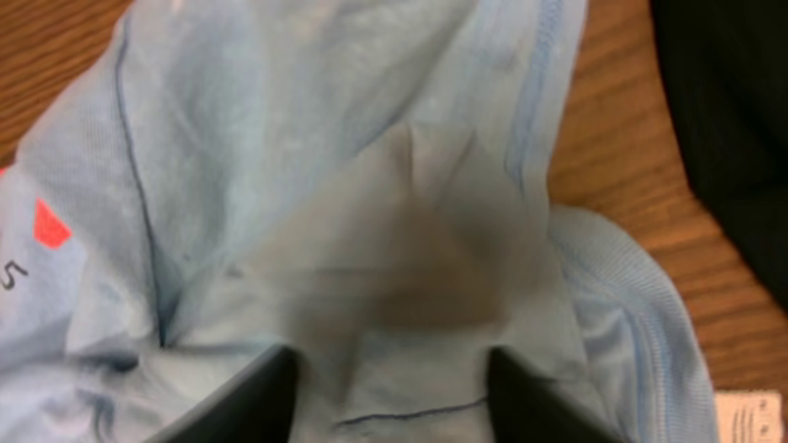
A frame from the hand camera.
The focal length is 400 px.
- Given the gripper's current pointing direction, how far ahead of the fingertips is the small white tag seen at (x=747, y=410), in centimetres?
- 2.6 cm.
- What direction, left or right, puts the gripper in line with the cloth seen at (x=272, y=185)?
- Left.
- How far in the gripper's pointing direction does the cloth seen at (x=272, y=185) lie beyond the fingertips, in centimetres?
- 5.2 cm.
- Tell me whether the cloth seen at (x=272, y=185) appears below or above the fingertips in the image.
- Above.
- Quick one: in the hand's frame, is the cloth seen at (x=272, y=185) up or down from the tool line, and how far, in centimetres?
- Up by 2.7 cm.
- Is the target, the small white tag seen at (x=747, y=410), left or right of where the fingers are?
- Right.
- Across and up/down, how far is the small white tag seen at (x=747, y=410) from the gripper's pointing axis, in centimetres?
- Right by 12.3 cm, down by 4.5 cm.
